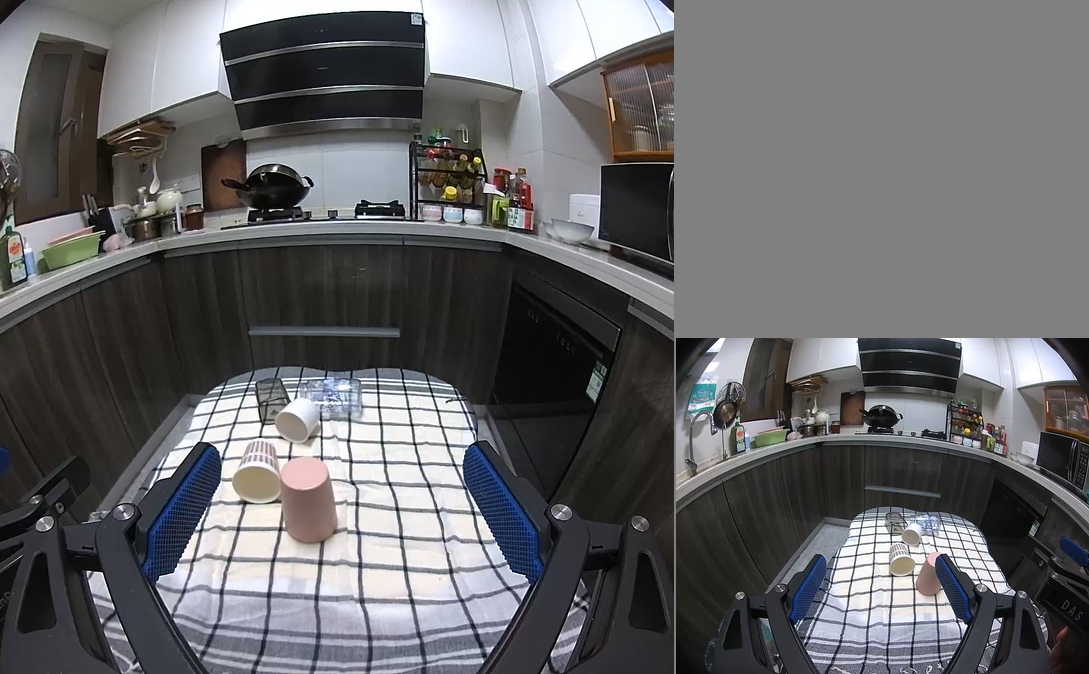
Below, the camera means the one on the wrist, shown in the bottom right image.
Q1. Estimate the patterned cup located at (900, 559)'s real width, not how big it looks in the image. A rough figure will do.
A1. 7 centimeters

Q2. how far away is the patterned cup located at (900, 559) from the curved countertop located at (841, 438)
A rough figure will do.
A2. 99 centimeters

